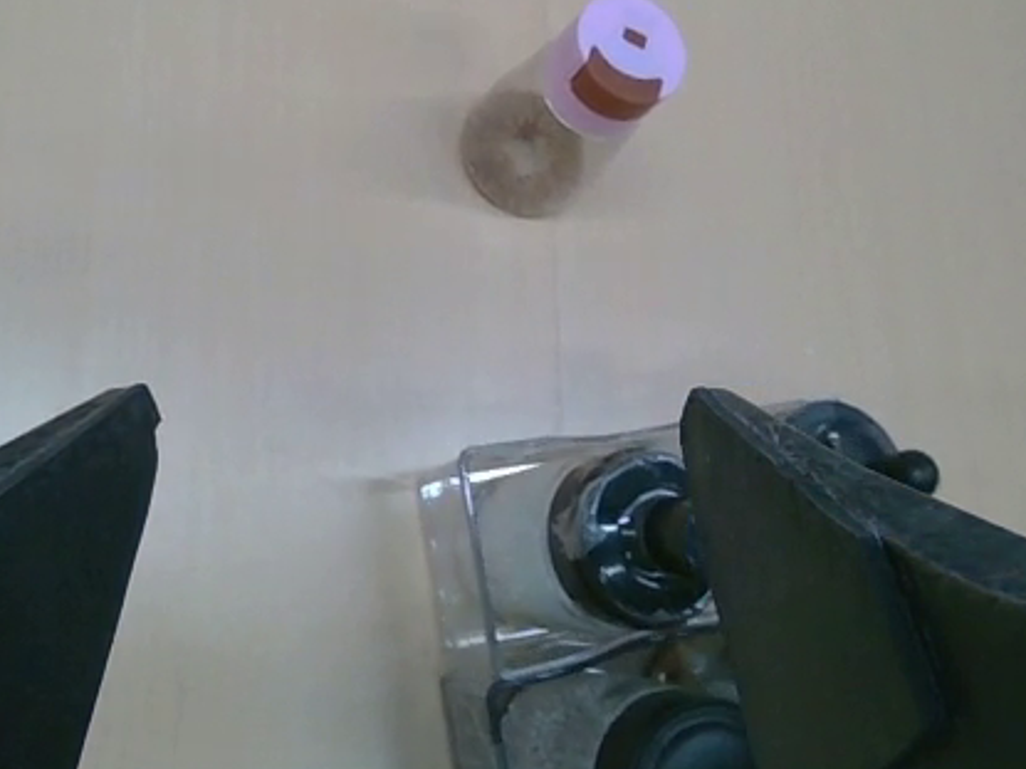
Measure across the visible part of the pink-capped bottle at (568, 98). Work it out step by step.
Actual size ≈ 4.9 cm
Edges: (530, 60), (618, 148)
Apparent size = √((618 - 530)² + (148 - 60)²) = 124 px
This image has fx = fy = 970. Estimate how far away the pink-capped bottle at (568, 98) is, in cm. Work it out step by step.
Distance = focal length × actual size / apparent size = 970 × 4.9 / 124 = 38.3 cm
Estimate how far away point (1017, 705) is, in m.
0.062
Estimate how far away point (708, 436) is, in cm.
14.1
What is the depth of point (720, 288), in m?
0.475
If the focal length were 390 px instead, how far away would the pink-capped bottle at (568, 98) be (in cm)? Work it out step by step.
Distance = focal length × actual size / apparent size = 390 × 4.9 / 124 = 15.4 cm
